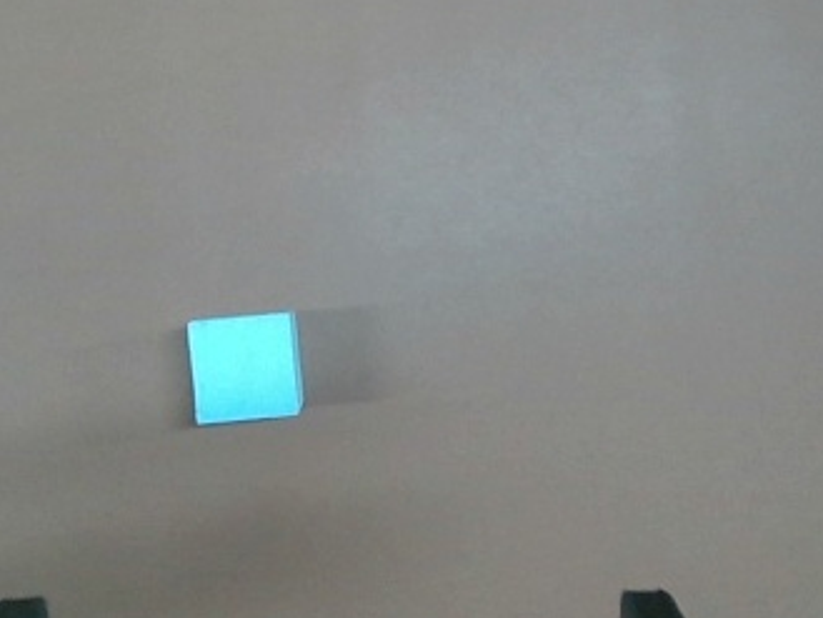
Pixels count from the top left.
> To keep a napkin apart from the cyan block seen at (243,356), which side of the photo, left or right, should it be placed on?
Right.
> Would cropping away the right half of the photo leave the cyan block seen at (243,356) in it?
Yes.
